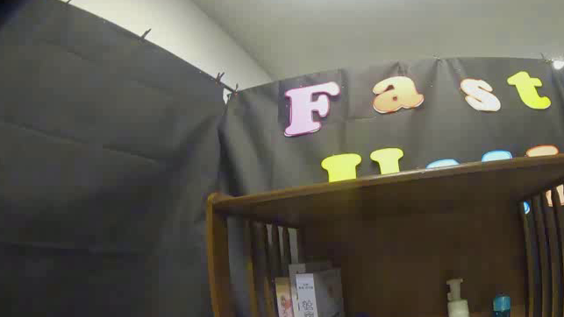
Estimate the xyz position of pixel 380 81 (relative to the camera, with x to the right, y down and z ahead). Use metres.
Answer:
(0.415, -0.415, 1.212)

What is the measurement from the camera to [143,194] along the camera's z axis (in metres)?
0.917

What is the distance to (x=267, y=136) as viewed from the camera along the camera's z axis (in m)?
1.271

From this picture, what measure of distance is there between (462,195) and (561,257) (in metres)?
0.219

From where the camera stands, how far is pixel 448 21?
158.5 centimetres

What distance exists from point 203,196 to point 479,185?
1.014 meters

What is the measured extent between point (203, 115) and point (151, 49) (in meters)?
0.497

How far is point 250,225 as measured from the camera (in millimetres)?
497

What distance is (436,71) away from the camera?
1142 mm

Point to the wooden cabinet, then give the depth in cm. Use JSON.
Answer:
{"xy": [394, 242], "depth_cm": 57.8}

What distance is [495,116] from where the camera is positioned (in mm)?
935

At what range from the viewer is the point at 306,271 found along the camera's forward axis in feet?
1.519

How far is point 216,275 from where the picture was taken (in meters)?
0.358

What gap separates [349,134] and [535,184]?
2.729 ft

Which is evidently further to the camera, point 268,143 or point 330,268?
point 268,143

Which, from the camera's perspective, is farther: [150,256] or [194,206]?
[194,206]

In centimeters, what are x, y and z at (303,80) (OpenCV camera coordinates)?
(8.8, -44.5, 136.9)

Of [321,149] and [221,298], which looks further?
[321,149]

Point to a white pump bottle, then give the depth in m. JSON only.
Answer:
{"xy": [460, 316], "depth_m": 0.382}
